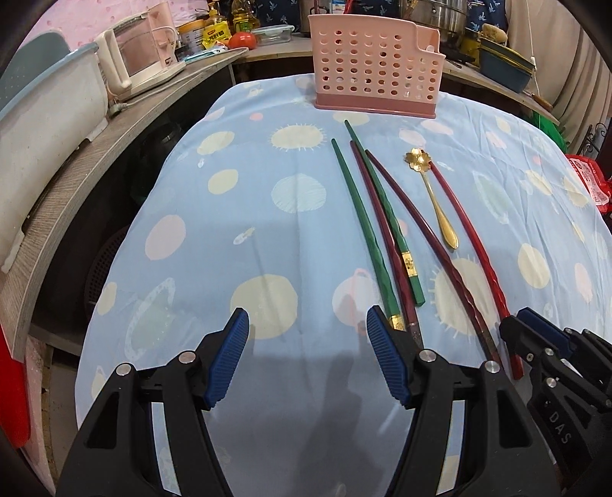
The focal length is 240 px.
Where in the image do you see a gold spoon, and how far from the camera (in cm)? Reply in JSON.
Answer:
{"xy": [436, 202], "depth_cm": 18.5}

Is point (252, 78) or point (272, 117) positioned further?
point (252, 78)

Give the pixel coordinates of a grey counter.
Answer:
[77, 164]

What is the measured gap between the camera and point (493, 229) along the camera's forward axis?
164 mm

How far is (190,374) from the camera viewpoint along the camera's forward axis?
0.217ft

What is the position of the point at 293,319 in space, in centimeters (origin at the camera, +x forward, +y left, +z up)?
(14.4, 0.8, -4.5)

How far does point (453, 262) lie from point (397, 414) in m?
0.115

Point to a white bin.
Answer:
(41, 107)

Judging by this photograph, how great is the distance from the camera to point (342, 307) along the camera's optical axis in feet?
0.478

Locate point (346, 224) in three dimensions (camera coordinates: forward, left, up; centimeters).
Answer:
(18.0, -3.1, 1.8)

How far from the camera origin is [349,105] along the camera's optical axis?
28.6 centimetres

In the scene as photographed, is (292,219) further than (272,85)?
No

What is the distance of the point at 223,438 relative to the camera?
0.099 m

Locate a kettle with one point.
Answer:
(141, 57)

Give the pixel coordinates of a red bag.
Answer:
[589, 176]

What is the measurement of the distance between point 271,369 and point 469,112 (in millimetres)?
450

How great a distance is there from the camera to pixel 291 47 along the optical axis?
1.664 ft

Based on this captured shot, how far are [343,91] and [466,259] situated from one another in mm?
265

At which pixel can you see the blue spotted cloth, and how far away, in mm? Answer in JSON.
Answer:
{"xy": [249, 213], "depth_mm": 193}

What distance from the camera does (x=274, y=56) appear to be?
480 millimetres

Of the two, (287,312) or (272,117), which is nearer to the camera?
(287,312)

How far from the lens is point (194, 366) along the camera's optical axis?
0.226 feet

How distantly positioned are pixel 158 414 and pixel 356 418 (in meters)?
0.128
